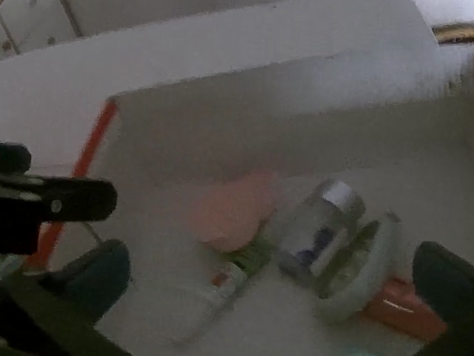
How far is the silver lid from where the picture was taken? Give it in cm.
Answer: The camera is 31.6 cm from the silver lid.
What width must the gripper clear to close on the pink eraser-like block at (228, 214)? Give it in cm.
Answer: It measures about 6.7 cm.
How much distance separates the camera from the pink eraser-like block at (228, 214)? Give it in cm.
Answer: Around 34.1 cm.
